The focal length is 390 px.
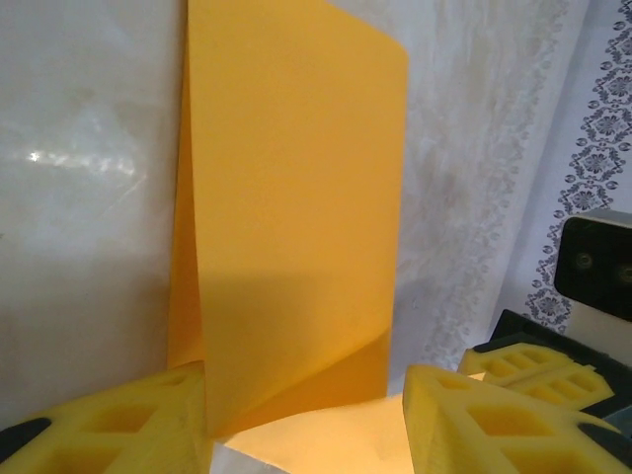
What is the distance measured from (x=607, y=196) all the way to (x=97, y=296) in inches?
28.78

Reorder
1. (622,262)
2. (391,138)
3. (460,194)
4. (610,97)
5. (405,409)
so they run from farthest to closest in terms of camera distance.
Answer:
(610,97), (460,194), (622,262), (391,138), (405,409)

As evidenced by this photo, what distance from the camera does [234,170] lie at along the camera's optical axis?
0.287 feet

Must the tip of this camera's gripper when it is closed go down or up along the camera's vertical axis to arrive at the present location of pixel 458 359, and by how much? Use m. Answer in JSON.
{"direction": "down", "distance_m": 0.105}

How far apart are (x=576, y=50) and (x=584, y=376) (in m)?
0.677

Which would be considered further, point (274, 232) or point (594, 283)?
point (594, 283)

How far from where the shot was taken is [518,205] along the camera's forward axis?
0.531 m

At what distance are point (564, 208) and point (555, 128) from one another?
0.133m

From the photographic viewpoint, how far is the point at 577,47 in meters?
0.623

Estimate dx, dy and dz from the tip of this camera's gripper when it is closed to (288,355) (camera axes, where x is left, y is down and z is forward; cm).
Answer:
(0.7, -0.2, 1.7)

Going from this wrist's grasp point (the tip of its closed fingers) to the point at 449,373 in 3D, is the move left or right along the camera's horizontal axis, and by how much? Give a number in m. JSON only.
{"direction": "right", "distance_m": 0.030}

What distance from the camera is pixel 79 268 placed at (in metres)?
0.070

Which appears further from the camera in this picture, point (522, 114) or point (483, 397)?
point (522, 114)

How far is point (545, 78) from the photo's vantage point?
43.0 cm

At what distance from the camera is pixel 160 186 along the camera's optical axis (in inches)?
3.10

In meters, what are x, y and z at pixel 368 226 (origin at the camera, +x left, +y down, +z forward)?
(-0.021, -0.005, 0.140)

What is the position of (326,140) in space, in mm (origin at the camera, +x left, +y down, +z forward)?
(-5, -29, 112)

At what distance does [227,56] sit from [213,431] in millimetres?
83

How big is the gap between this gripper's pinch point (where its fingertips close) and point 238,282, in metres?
0.030

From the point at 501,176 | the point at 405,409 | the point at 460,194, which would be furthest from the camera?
the point at 501,176

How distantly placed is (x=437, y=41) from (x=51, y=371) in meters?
0.182

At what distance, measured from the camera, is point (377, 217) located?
0.474ft

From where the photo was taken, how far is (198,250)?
0.083 meters

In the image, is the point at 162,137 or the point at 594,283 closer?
the point at 162,137

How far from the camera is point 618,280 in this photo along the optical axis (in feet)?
0.551

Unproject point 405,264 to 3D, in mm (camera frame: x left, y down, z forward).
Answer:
(-52, 13, 212)

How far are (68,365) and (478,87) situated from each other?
0.817ft
